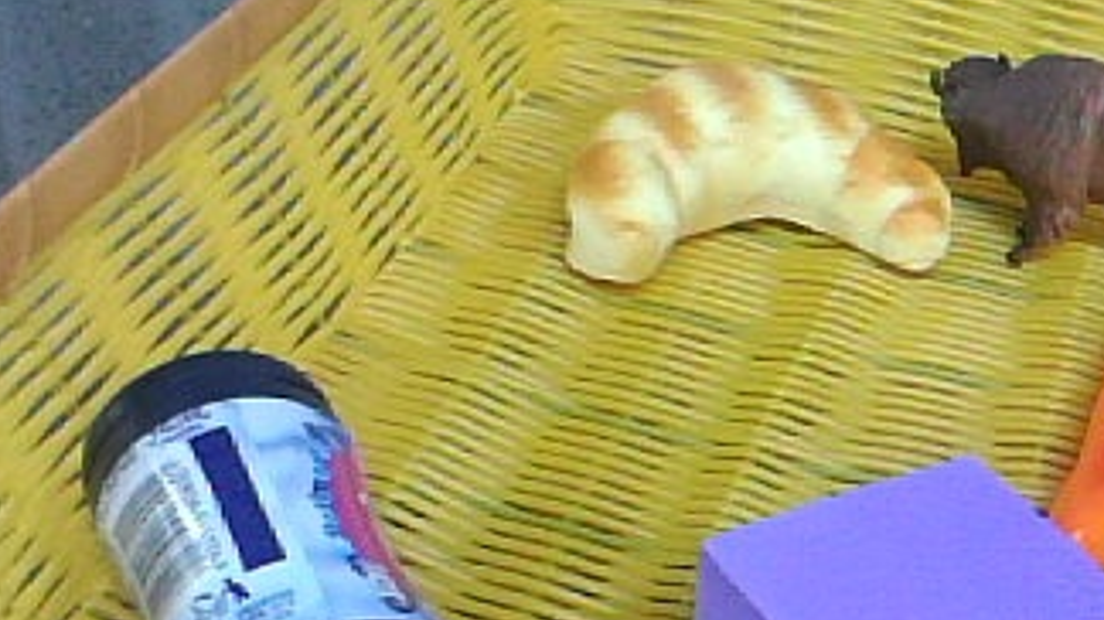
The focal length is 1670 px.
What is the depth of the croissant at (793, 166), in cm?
48.7
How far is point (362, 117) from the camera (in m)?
0.430
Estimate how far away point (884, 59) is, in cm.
53.6
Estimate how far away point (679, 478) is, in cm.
39.7
